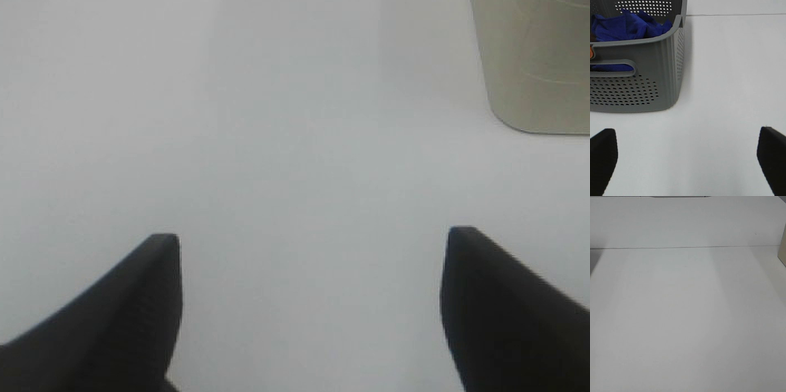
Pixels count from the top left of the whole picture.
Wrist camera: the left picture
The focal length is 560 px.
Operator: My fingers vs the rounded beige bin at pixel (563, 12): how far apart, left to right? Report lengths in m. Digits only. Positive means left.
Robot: -0.153
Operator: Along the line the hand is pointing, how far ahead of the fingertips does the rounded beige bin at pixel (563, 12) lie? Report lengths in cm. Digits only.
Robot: 22.4
